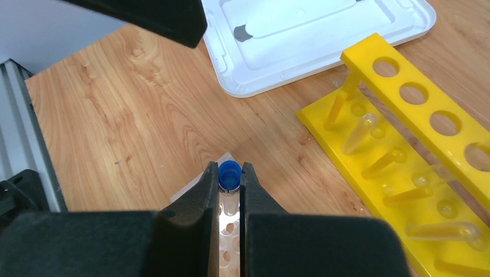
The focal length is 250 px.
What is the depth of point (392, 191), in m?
0.245
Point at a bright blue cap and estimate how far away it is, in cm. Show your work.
Location: (230, 168)
Edge pixels: (218, 176), (240, 176)
Size in pixels = 240 - 218 = 22 px
Physical size ≈ 1.1 cm
Distance = focal length * physical size / size in pixels = 250 * 1.1 / 22 = 12.5 cm
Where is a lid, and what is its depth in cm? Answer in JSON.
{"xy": [278, 40], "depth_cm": 34.6}
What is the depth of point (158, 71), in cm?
35.4
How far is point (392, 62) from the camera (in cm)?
21.6
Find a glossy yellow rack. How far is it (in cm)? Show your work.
Location: (405, 193)
Edge pixels: (365, 203), (474, 119)
Size in pixels = sqrt((474 - 365)^2 + (203 - 119)^2) = 138 px
Physical size ≈ 11.4 cm
Distance = focal length * physical size / size in pixels = 250 * 11.4 / 138 = 20.7 cm
